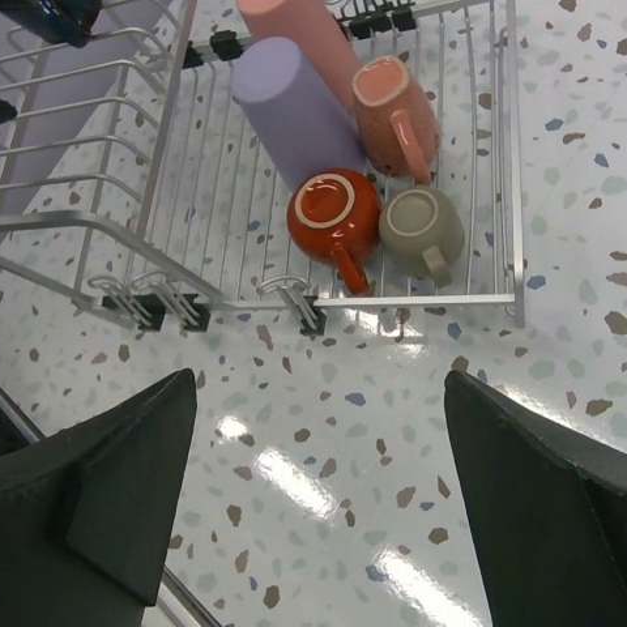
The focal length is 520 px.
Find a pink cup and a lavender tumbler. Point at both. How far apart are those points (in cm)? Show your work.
Pink cup: at (393, 110), depth ≈ 39.6 cm
Lavender tumbler: at (306, 131), depth ≈ 41.2 cm
Difference across the image ≈ 6.9 cm
Depth difference = 41.2 − 39.6 = 1.6 cm
Straight-line distance = √(difference across the image² + depth difference²) = √(6.9² + 1.6²) = 7.1 cm
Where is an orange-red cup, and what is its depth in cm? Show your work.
Location: (335, 208)
Edge pixels: (287, 226), (377, 234)
Apparent size = √((377 − 287)² + (234 − 226)²) = 90 px
Physical size ≈ 7.5 cm
Distance = focal length × physical size / apparent size = 520 × 7.5 / 90 = 43.3 cm
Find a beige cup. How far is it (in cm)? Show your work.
Location: (422, 231)
Edge pixels: (406, 273), (438, 191)
Apparent size = √((438 − 406)² + (273 − 191)²) = 88 px
Physical size ≈ 7.1 cm
Distance = focal length × physical size / apparent size = 520 × 7.1 / 88 = 42.0 cm
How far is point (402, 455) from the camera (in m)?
0.442
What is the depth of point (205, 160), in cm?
61.4
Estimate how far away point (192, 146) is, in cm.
62.8
